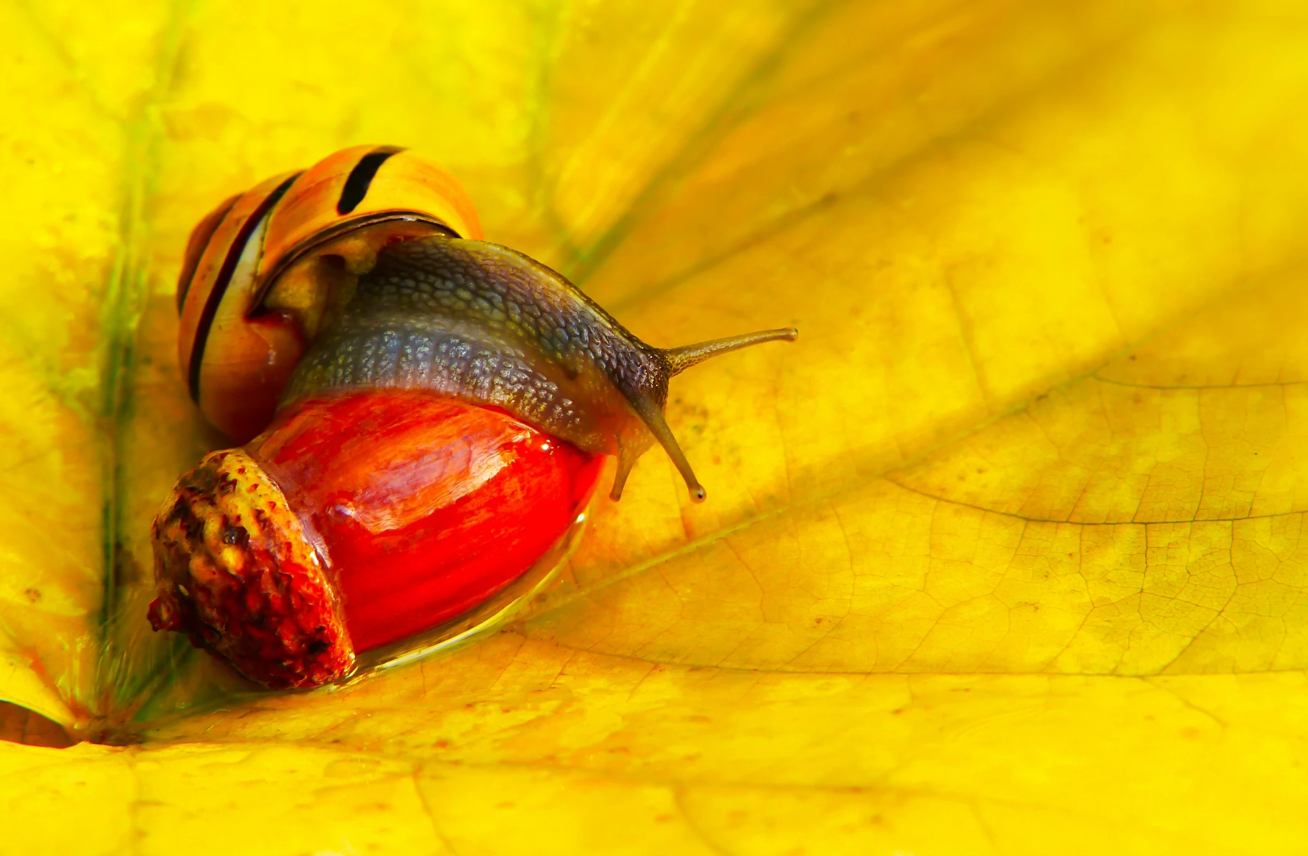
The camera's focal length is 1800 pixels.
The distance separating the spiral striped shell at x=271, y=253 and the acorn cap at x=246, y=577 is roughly 21 millimeters.
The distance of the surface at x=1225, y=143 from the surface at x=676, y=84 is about 37 millimeters.
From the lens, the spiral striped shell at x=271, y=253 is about 109 millimeters away.
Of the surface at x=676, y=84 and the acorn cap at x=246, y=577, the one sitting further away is the surface at x=676, y=84.
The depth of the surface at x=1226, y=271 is 109 millimeters.
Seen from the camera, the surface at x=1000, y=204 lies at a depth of 115 millimeters.
